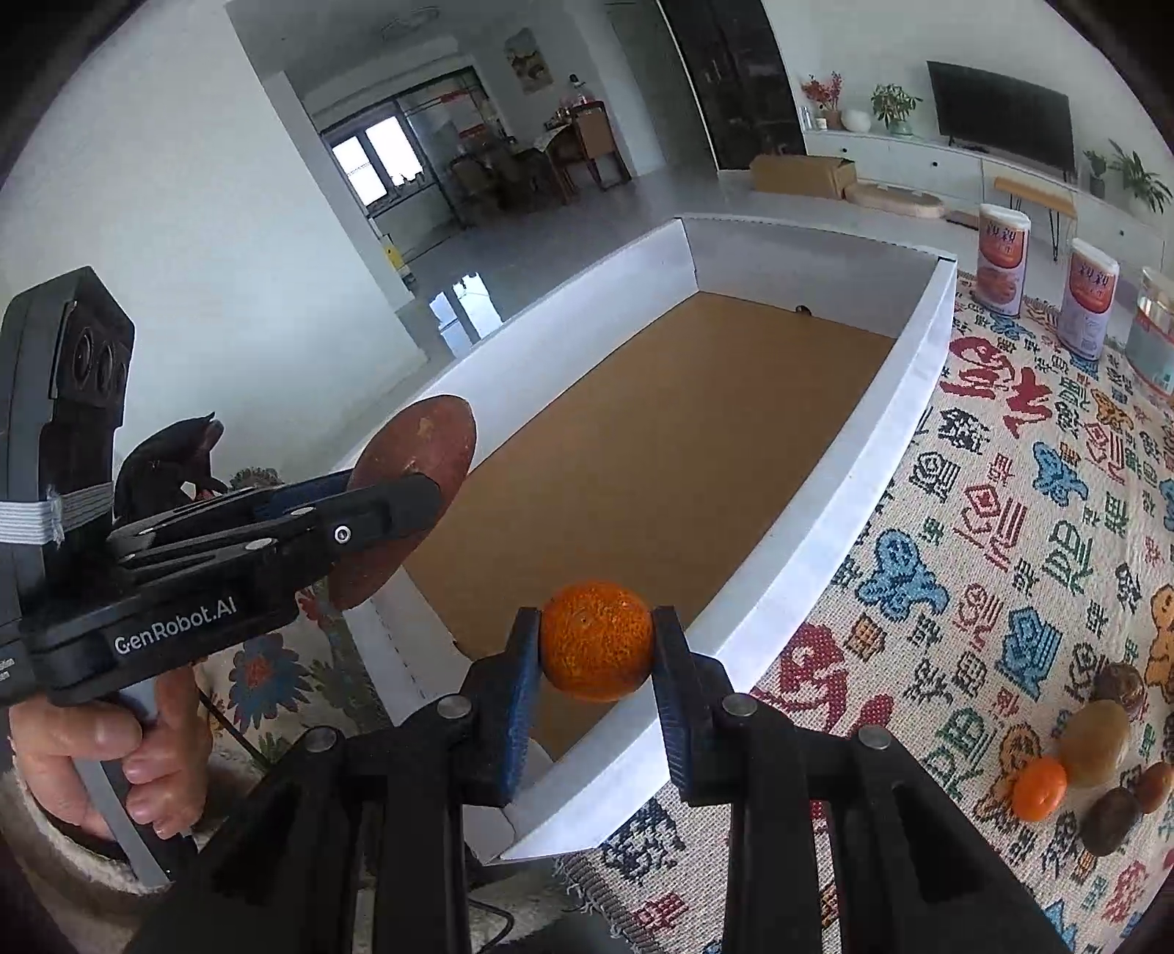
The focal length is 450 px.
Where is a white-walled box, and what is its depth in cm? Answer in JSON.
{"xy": [886, 289], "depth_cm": 30.9}
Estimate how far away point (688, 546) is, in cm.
28.6
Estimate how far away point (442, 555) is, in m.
0.352
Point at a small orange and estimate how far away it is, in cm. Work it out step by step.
Location: (596, 627)
Opposite edges: (596, 581), (596, 701)
Apparent size = 701 - 581 = 120 px
True size ≈ 3.1 cm
Depth = focal length * true size / apparent size = 450 * 3.1 / 120 = 11.6 cm
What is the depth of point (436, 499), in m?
0.148
